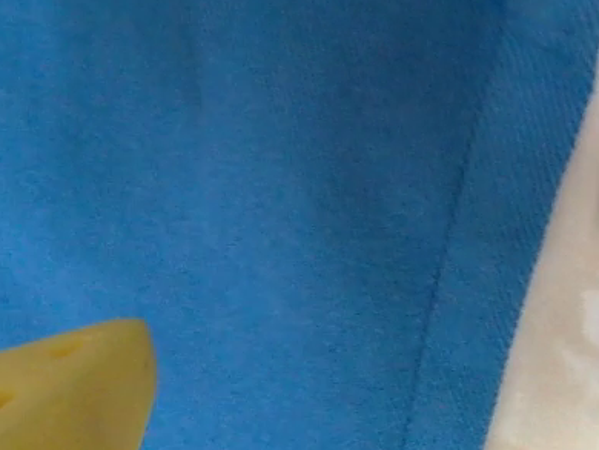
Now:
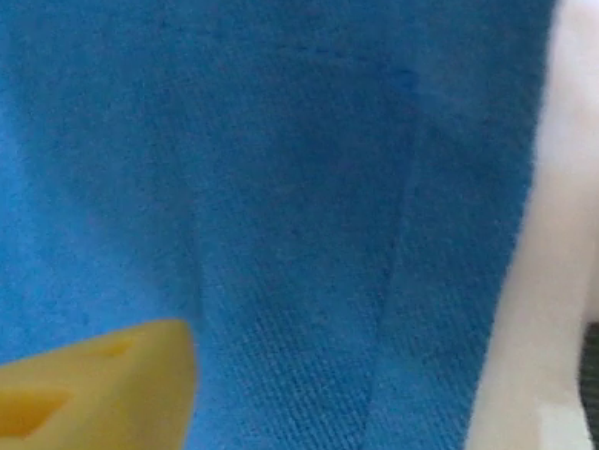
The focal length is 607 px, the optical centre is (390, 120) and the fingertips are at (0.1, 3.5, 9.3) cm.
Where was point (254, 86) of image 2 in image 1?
[358, 3]
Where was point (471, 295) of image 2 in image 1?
[535, 185]
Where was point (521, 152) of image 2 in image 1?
[588, 59]
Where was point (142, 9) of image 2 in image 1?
out of view
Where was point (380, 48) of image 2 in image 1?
out of view
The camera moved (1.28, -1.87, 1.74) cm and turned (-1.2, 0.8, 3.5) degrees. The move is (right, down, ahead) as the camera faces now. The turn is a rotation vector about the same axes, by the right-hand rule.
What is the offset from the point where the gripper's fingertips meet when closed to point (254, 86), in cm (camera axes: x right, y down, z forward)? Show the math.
In image 1: (358, 3)
Lens distortion: small
Without the rotation = (358, 3) rotated by (1.2, -0.8, -3.5) degrees = (342, -8)
Disparity in y = -8 - 86 = -94 px
Pixels from centre = -8 - 120 = -128 px
Depth = (focal length * move down - pixels from centre * move ahead) / disparity = (607 * (-1.87) - (-128) * 1.74) / (-94) = (-1135.09 - (-222.72)) / (-94) = -912.37 / (-94) = 9.7 cm
Right of the camera = (x - centre x) * depth / focal length = (254 - 390) * 9.7 / 607 = -2.2 cm
Down from the camera = (y - centre y) * depth / focal length = (86 - 120) * 9.7 / 607 = -0.5 cm
Offset = (right, down, depth) - fingertips = (-2.2, -0.5, 9.7) - (0.1, 3.5, 9.3) = (-2.3, -4.0, 0.4) cm
Would closing now pinch that exact spot? no
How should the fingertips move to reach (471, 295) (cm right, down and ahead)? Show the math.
In image 1: (535, 185)
Lens distortion: small
Without the rotation = (535, 185) rotated by (1.2, -0.8, -3.5) degrees = (529, 163)
Disparity in y = 163 - 295 = -132 px
Pixels from centre = 163 - 120 = 43 px
Depth = (focal length * move down - pixels from centre * move ahead) / disparity = (607 * (-1.87) - 43 * 1.74) / (-132) = (-1135.09 - 74.82) / (-132) = -1209.91 / (-132) = 9.2 cm
Right of the camera = (x - centre x) * depth / focal length = (471 - 390) * 9.2 / 607 = 1.2 cm
Down from the camera = (y - centre y) * depth / focal length = (295 - 120) * 9.2 / 607 = 2.7 cm
Offset = (right, down, depth) - fingertips = (1.2, 2.7, 9.2) - (0.1, 3.5, 9.3) = (1.1, -0.8, -0.1) cm
Would closing now pinch that exact spot? yes
